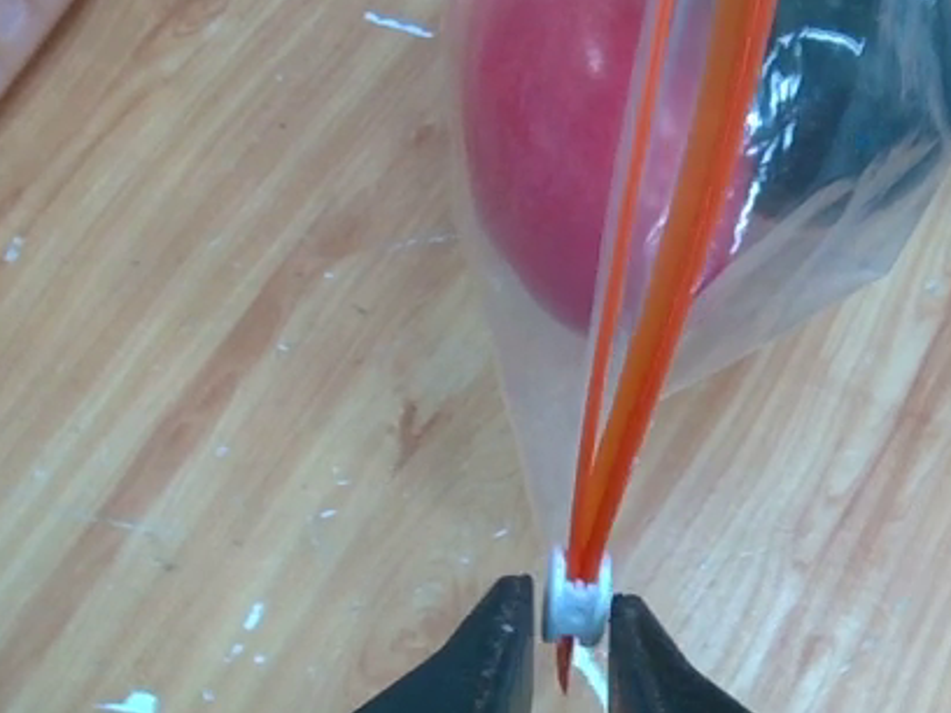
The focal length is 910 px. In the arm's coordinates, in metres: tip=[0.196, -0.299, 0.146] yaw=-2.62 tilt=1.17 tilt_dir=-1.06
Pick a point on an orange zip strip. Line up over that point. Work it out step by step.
Orange zip strip: pixel (714, 117)
Where the gripper would land: (567, 606)
Gap right in the image ≈ 0.014 m
Gap up in the image ≈ 0.047 m
Image right, in the arm's axes = (cos(yaw), sin(yaw)) = (cos(-2.62), sin(-2.62)) = (-0.867, -0.498)
Image up, in the arm's axes = (-sin(yaw), cos(yaw)) = (0.498, -0.867)
Move = gap right × image right + gap up × image up = 0.014 × (-0.867, -0.498) + 0.047 × (0.498, -0.867) = (0.011, -0.048) m
Target = tip + move = (0.196, -0.299) + (0.011, -0.048) = (0.207, -0.347) m
Distance to move = √(0.011² + (-0.048)²) = 0.049 m
Lined up before the move (within 0.02 m)? 0.049 ≥ 0.02, so no
